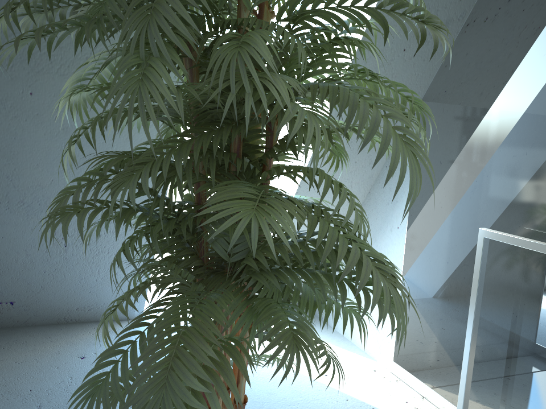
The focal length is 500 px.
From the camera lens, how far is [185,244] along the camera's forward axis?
3.87 feet

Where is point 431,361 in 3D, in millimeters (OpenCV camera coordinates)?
(722, 715, 2293)

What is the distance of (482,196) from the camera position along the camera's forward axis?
6.66 feet

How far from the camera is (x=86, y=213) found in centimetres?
100

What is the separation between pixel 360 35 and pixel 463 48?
1.49ft

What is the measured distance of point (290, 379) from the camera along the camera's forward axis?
7.95ft

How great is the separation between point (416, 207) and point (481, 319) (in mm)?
609

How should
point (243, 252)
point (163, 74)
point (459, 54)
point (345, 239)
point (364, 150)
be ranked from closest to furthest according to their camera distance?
point (163, 74)
point (345, 239)
point (243, 252)
point (459, 54)
point (364, 150)

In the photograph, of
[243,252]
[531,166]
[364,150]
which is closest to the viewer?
[243,252]

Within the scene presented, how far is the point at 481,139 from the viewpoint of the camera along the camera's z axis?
2040 mm

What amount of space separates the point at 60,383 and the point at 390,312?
1.82 m

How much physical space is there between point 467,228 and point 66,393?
183 centimetres

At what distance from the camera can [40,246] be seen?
242 cm

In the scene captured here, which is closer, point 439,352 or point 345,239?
point 345,239

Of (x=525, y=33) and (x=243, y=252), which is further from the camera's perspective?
(x=525, y=33)

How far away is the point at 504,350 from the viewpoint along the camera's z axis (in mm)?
1917

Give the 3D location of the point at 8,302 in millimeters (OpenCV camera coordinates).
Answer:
(-1388, 517, 2654)

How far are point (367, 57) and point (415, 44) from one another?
0.22 metres

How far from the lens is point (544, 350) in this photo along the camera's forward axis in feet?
5.77

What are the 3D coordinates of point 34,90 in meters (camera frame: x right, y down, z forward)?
(-0.87, -0.42, 1.85)

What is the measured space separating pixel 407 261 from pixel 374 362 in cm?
61

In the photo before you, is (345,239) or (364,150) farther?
(364,150)

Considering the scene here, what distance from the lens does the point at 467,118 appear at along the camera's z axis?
2111 millimetres
